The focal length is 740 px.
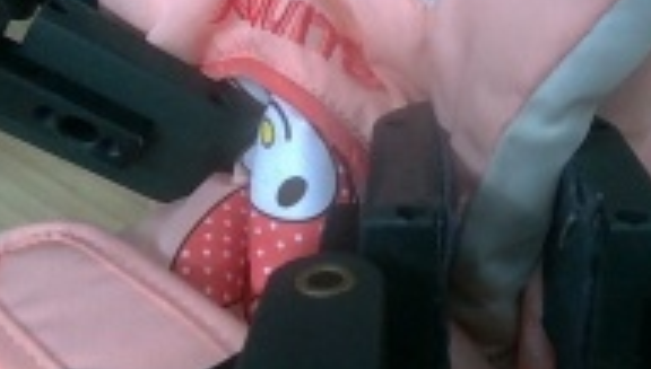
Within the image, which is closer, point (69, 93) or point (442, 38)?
point (442, 38)

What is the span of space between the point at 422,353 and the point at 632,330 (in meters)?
0.022

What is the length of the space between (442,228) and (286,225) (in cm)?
2.3

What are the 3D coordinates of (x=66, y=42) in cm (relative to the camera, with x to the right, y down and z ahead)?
(-3.6, -2.0, 10.8)

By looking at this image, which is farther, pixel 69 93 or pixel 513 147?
pixel 69 93

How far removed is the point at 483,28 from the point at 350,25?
19 millimetres

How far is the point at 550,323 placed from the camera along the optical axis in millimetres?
88

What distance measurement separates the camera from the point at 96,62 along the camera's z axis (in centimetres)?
11.0

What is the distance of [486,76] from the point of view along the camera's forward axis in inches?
3.34

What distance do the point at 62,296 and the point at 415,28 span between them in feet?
0.177

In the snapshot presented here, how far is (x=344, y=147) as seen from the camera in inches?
3.73

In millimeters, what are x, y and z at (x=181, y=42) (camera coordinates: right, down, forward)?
(-19, -19, 100)

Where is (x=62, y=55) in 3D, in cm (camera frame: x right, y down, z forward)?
(-3.7, -1.9, 10.9)

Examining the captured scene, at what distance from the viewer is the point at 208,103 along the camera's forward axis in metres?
0.094

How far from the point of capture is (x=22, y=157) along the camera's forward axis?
7.89 inches

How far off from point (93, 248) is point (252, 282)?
0.021 meters

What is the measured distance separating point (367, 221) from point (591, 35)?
0.102 ft

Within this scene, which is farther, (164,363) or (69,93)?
(69,93)

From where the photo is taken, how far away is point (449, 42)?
8.9 cm

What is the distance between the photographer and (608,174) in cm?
8.1

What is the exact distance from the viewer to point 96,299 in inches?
3.66
